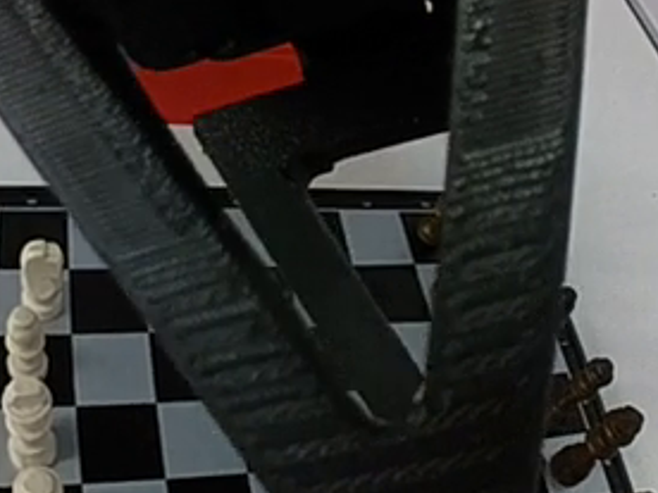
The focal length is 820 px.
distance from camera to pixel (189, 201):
6.4 cm.
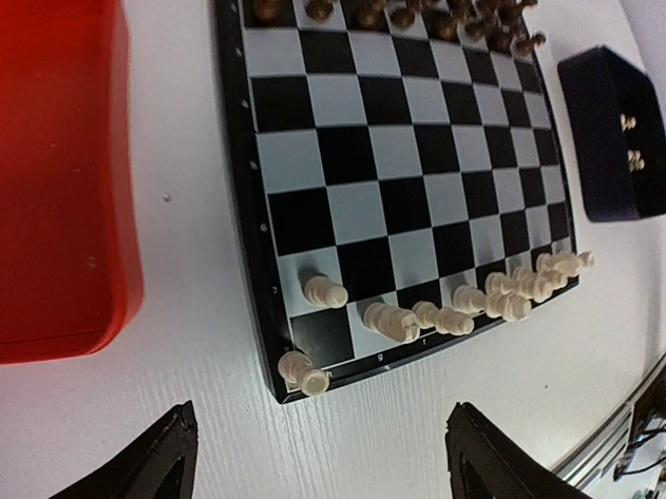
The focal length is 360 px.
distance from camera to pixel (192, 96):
17.5 cm.
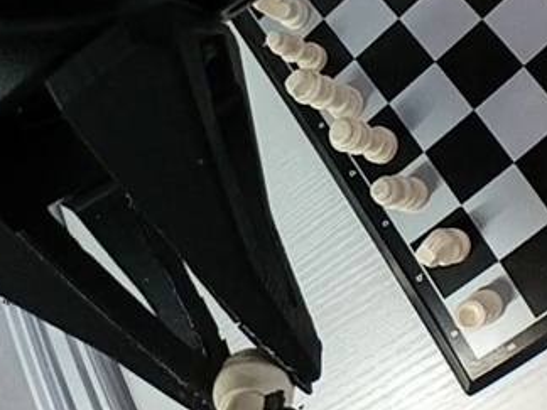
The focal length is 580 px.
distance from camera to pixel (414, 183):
26.5 cm.
